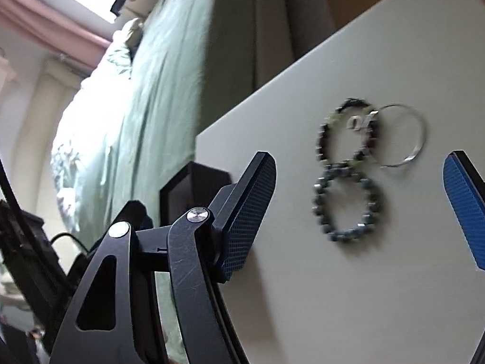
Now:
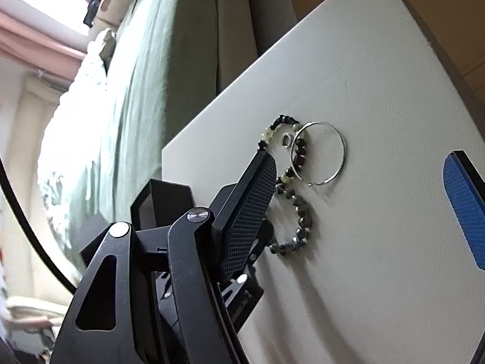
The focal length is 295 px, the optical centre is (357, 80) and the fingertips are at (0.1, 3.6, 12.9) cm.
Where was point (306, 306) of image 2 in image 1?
[360, 298]
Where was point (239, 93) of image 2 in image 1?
[298, 77]
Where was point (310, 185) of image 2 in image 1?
[382, 168]
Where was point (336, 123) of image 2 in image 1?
[414, 107]
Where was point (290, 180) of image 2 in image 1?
[358, 163]
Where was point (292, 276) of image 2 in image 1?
[350, 265]
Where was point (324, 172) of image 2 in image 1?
[398, 155]
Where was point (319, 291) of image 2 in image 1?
[379, 281]
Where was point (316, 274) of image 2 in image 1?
[380, 263]
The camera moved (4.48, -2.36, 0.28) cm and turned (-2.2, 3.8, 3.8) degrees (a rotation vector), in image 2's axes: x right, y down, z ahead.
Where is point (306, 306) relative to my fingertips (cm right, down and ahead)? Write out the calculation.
Match in image 1: (360, 298)
Lens distortion: too large to triangulate
Depth ~ 17.7 cm
Right of the camera ~ -4.0 cm
Down from the camera ~ 17.6 cm
Offset = (right, down, depth) - fingertips = (-4.0, 17.6, 17.7) - (0.1, 3.6, 12.9) = (-4.1, 14.0, 4.8) cm
Would closing now pinch that exact spot? no
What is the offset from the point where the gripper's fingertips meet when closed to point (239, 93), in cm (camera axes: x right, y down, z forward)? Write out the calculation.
Match in image 1: (298, 77)
Lens distortion: too large to triangulate
Depth ~ 30.8 cm
Right of the camera ~ -13.1 cm
Down from the camera ~ 1.4 cm
Offset = (right, down, depth) - fingertips = (-13.1, 1.4, 30.8) - (0.1, 3.6, 12.9) = (-13.2, -2.2, 17.9) cm
Would closing now pinch that exact spot? no
